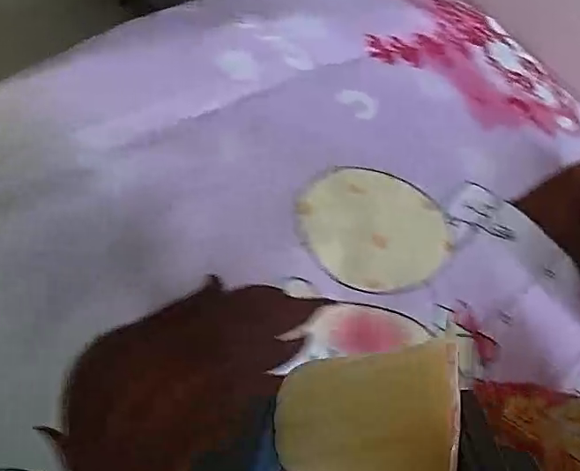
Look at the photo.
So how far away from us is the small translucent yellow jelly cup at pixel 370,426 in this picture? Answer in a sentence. The estimated depth of the small translucent yellow jelly cup at pixel 370,426 from the camera is 0.096 m.
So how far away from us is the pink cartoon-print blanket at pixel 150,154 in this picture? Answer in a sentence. The estimated depth of the pink cartoon-print blanket at pixel 150,154 from the camera is 0.200 m.
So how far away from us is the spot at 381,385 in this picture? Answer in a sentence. The estimated depth of the spot at 381,385 from the camera is 0.101 m.
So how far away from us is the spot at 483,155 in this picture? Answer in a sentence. The estimated depth of the spot at 483,155 from the camera is 0.263 m.
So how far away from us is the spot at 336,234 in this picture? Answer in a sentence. The estimated depth of the spot at 336,234 from the camera is 0.204 m.
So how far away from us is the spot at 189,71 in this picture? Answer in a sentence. The estimated depth of the spot at 189,71 from the camera is 0.229 m.
